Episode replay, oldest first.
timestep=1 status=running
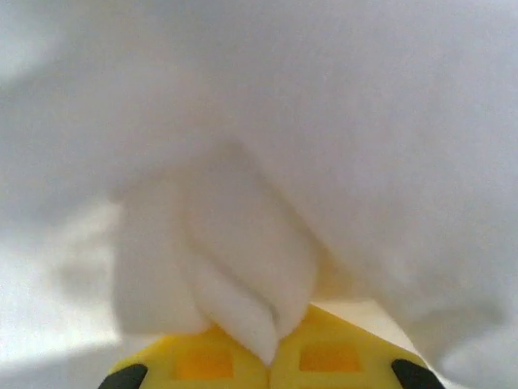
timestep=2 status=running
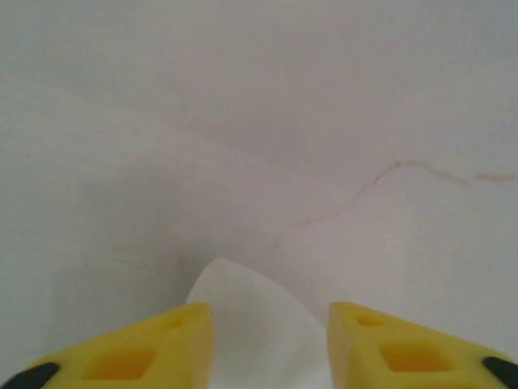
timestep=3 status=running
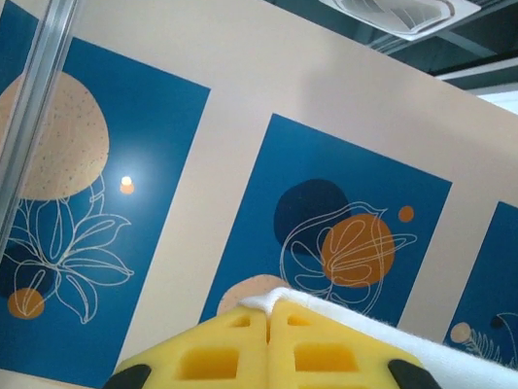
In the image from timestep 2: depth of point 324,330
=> About 146 mm
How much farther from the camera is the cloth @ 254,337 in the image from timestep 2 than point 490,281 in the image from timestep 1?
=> 37 mm
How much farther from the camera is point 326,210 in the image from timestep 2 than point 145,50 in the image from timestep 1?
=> 60 mm
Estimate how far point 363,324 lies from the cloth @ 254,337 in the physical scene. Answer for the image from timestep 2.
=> About 64 mm
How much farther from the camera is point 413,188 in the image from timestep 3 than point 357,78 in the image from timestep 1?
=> 696 mm
